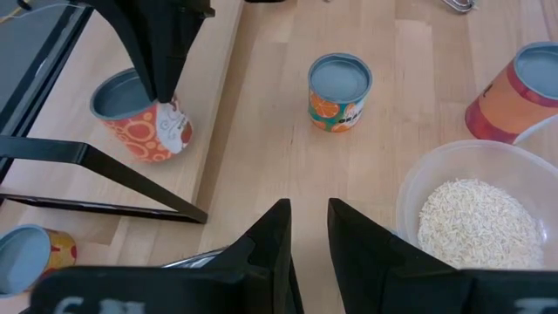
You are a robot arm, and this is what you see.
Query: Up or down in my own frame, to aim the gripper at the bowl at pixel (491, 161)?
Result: down
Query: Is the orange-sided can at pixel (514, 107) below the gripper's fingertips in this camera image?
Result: no
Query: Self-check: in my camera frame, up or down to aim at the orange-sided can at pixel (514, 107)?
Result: up
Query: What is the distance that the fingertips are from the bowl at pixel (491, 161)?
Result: 24.4 cm
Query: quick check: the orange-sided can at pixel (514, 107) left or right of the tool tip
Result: right
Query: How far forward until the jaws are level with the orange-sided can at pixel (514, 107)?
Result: 16.1 cm
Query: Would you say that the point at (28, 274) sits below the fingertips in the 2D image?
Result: yes
